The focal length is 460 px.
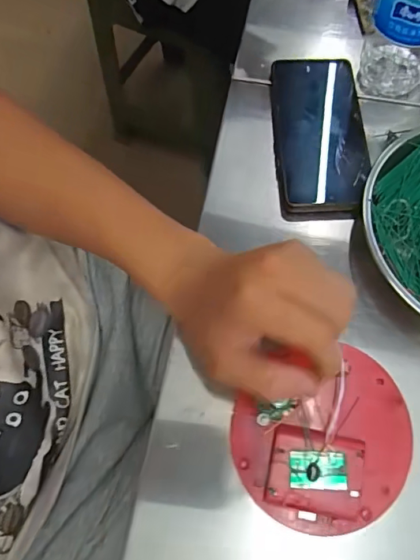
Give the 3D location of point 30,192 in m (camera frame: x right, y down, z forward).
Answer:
(-0.124, -0.063, 0.340)

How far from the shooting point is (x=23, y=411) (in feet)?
1.286

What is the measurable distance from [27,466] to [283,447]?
22.0 centimetres

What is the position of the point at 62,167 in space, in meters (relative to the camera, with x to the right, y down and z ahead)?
(-0.105, -0.083, 0.350)

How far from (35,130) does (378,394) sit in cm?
31.9

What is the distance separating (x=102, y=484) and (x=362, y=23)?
0.529 m

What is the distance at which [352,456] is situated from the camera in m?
0.295

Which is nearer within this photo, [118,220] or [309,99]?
[118,220]

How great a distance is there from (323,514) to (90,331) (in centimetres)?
25.7

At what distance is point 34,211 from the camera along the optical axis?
1.123ft

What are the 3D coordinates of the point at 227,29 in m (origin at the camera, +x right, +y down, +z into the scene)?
(0.032, -0.432, 0.767)

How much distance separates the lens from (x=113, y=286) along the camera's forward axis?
0.461 meters

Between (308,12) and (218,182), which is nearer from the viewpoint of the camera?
(308,12)

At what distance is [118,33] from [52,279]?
795mm

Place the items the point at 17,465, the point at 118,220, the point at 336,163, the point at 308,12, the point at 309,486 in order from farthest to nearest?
the point at 308,12, the point at 336,163, the point at 17,465, the point at 118,220, the point at 309,486

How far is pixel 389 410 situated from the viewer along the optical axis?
1.042 feet

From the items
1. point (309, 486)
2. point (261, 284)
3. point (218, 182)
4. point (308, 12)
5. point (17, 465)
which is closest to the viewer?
point (261, 284)

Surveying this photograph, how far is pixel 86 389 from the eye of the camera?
1.462 ft

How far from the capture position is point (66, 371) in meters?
0.424

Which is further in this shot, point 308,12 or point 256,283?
point 308,12

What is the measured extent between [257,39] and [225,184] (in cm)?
56.4

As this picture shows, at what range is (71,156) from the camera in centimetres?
35.6

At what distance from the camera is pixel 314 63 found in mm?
417
